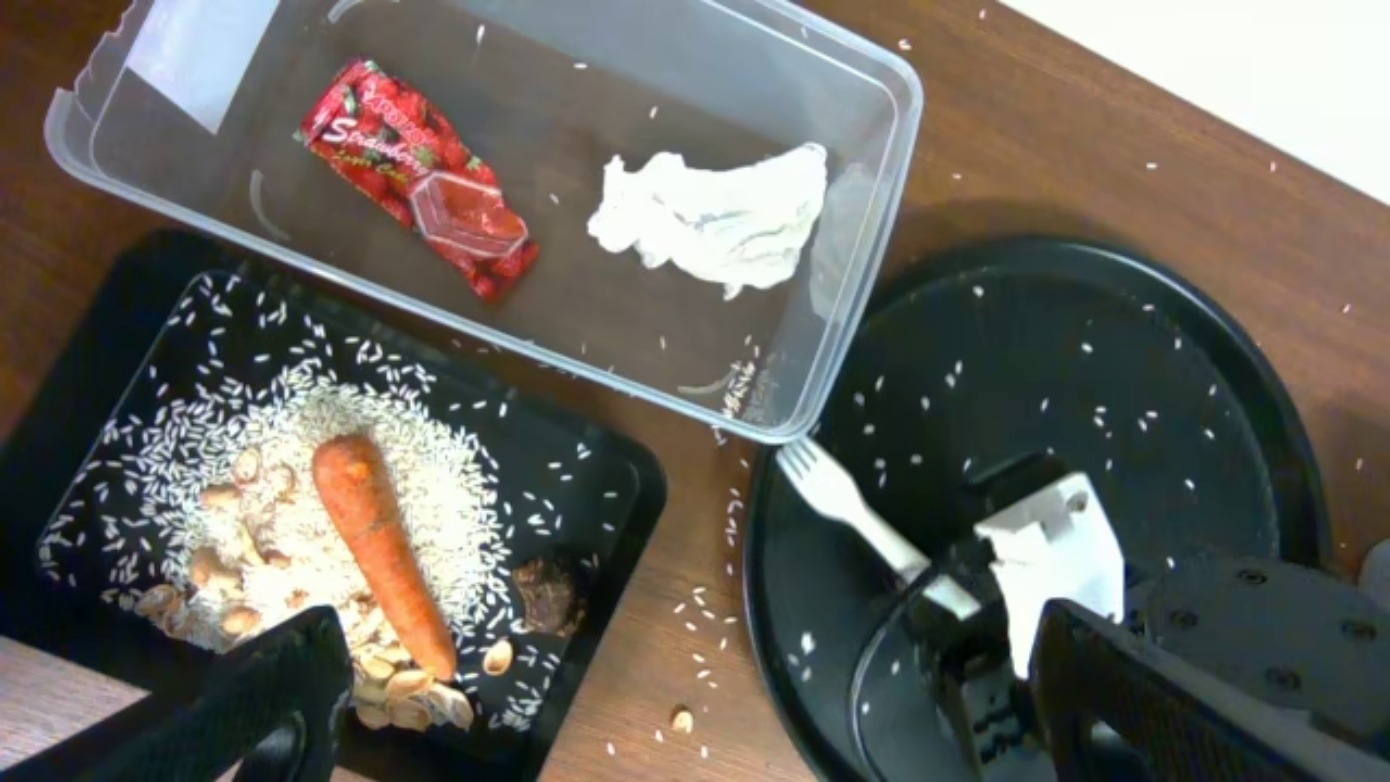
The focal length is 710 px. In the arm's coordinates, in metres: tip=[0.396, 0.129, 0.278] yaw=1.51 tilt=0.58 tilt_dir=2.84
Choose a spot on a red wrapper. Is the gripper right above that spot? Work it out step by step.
Red wrapper: pixel (374, 129)
Where the gripper would land: (611, 510)
Offset right in the image ≈ -0.128 m
Offset up in the image ≈ 0.195 m
Image right, in the arm's axes = (cos(yaw), sin(yaw)) = (cos(1.51), sin(1.51)) = (0.061, 0.998)
Image up, in the arm's axes = (-sin(yaw), cos(yaw)) = (-0.998, 0.061)
Move = offset right · image right + offset up · image up = -0.128 · (0.061, 0.998) + 0.195 · (-0.998, 0.061) = (-0.202, -0.116) m
Goal = tip + move = (0.396, 0.129) + (-0.202, -0.116) = (0.194, 0.013) m
Distance to move = √((-0.202)² + (-0.116)²) = 0.233 m
Lined up (within 0.02 m)? 0.233 ≥ 0.02, so no
